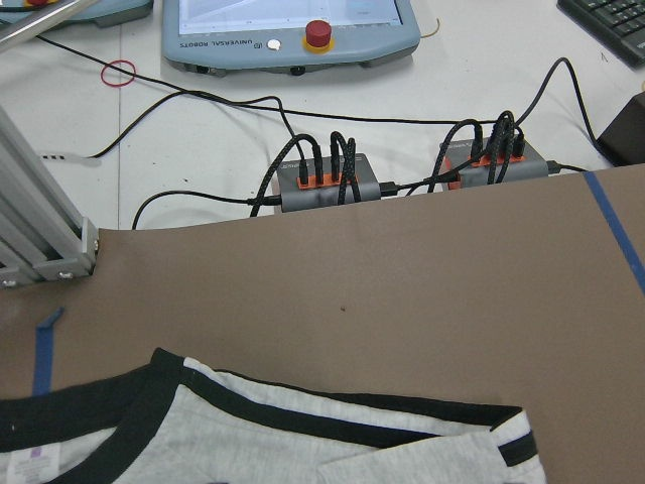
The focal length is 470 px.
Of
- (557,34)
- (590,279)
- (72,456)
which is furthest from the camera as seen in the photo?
(557,34)

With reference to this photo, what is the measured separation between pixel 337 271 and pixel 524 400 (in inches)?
5.60

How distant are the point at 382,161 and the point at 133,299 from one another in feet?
0.97

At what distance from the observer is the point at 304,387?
284 mm

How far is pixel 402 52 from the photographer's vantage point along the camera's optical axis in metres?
0.56

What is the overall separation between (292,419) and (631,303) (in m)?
0.24

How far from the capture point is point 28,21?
0.49 meters

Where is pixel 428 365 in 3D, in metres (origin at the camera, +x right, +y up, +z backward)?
(0.066, -0.079, -0.294)

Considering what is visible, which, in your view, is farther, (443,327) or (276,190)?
(276,190)

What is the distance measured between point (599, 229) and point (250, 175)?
0.32 metres

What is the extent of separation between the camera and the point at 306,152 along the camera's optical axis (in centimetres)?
49.8

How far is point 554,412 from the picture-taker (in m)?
0.28

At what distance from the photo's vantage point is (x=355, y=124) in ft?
1.71

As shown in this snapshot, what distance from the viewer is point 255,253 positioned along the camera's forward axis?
1.058ft

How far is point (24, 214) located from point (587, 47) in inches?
26.00

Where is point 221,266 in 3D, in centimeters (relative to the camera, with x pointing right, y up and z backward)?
(-7.0, -1.8, -31.6)

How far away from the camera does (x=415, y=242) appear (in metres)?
0.34

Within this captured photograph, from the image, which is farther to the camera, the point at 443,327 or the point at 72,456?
the point at 443,327

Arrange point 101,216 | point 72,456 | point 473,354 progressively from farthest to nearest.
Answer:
point 101,216 > point 473,354 > point 72,456

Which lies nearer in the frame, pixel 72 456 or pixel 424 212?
pixel 72 456

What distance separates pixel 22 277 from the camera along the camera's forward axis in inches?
11.43

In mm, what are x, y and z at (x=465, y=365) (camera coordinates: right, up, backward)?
(90, -79, -295)

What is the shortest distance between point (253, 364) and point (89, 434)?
0.324ft
